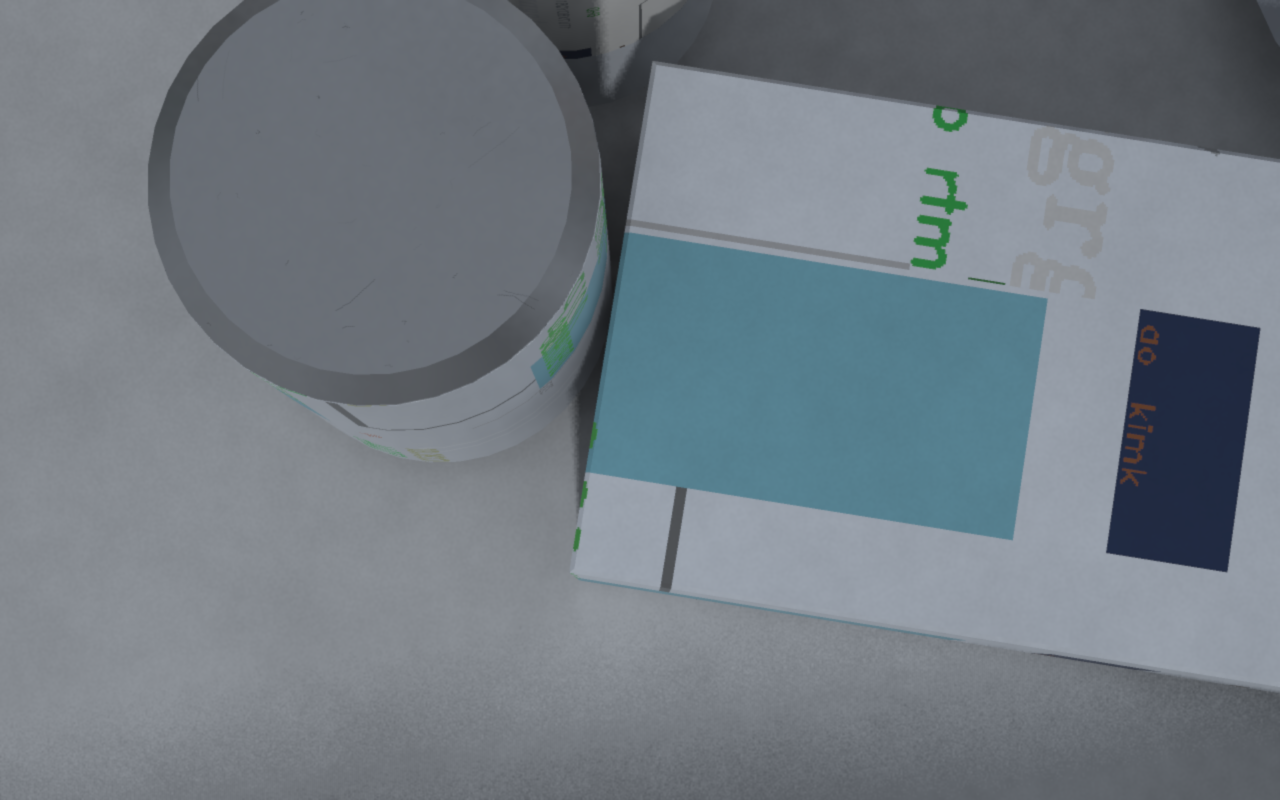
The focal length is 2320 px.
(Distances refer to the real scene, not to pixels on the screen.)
Quick check: how far is pixel (793,688) from pixel (283,505)? About 10.5 centimeters, straight-line.
So how far away from us is the can at (389,216) in this picture? 33.3 centimeters.
Which of pixel (1091,218) or pixel (517,505) is the shorter distance from the camera? It's pixel (1091,218).
Tell me how far into the scene pixel (793,688) sits, measured from the camera. Its depth is about 44.7 centimeters.
I'm trying to tell which is farther from the camera, pixel (283,505) or pixel (1038,327). Pixel (283,505) is the more distant one.
For the log: distance between the can at (389,216) and pixel (517,505)? Around 12.8 centimeters.
